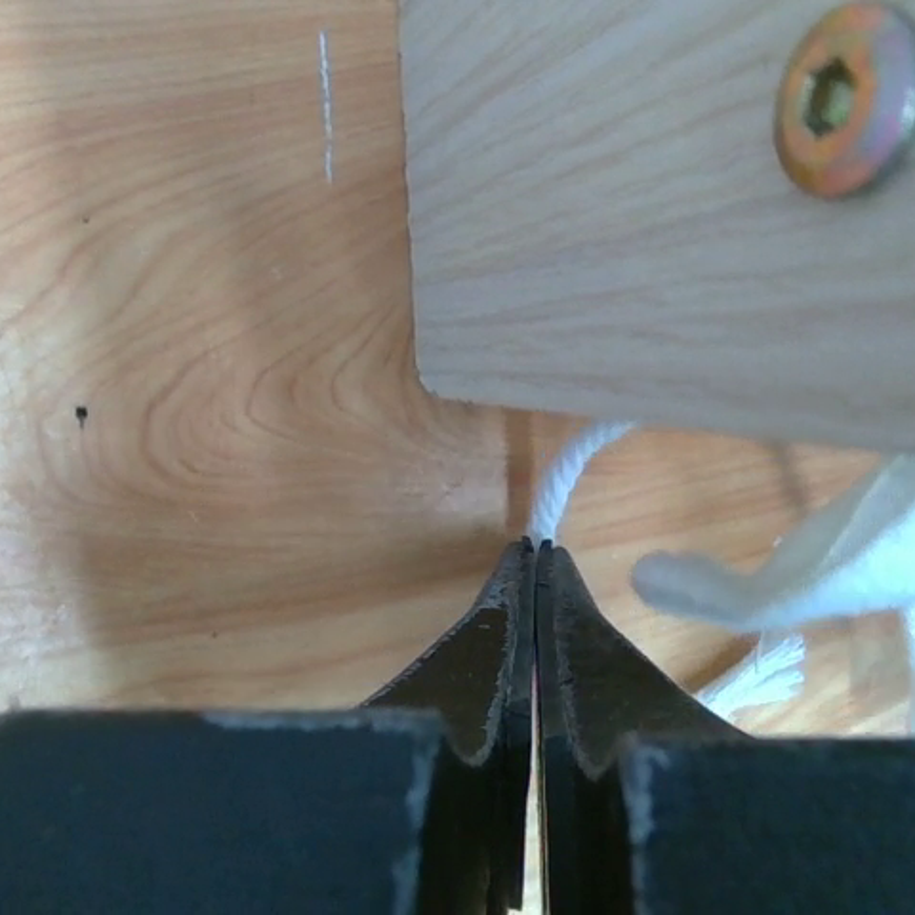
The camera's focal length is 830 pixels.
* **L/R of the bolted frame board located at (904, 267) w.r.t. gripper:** right
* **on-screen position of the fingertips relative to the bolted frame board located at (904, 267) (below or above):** below
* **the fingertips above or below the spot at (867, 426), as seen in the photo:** below
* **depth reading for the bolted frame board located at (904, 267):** 6 cm
